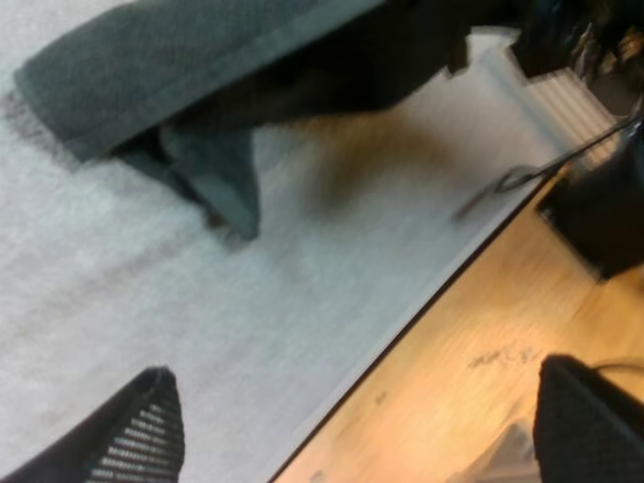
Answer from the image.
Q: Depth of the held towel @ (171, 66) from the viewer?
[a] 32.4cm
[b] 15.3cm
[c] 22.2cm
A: a
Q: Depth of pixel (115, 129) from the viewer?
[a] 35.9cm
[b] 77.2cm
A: a
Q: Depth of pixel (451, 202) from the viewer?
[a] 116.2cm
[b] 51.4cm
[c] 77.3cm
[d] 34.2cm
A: b
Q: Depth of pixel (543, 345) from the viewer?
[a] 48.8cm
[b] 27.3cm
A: a
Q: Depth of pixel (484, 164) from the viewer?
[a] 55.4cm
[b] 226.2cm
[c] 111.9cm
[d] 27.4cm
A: a
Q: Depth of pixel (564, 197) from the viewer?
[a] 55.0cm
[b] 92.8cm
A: a
